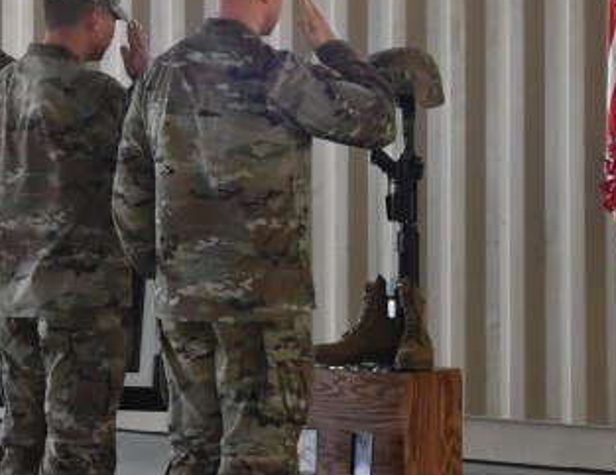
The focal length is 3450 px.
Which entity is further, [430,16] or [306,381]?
[430,16]

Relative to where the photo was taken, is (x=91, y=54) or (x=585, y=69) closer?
(x=91, y=54)

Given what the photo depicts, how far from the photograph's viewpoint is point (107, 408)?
27.9ft

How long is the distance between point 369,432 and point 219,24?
1.87 m

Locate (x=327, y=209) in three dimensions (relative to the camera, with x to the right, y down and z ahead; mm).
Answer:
(82, -115, 14379)

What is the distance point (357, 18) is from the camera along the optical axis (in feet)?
46.4

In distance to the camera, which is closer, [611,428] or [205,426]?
[205,426]

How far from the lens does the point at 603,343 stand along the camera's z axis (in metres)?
13.4

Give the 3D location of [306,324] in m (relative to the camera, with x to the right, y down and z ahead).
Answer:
(0.00, 0.20, 8.14)

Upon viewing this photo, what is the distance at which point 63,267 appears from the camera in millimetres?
8451

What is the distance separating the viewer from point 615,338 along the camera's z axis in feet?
43.7

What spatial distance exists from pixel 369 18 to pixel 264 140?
6.16 metres

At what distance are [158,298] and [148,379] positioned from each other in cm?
324

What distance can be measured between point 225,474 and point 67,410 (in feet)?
2.12

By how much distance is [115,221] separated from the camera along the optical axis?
8250 millimetres

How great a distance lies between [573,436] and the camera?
44.3 feet

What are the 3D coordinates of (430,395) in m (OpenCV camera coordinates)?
(0.34, 0.44, 9.58)

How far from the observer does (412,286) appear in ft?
31.8

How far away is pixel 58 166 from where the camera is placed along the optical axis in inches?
334

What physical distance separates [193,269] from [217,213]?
14 centimetres

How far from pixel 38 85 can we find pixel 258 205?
0.81 metres
